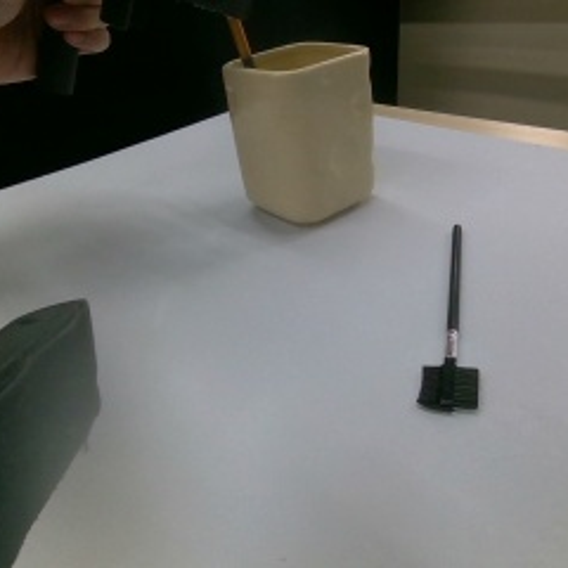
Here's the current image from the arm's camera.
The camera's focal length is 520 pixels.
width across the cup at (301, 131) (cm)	9.8
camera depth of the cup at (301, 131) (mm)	332
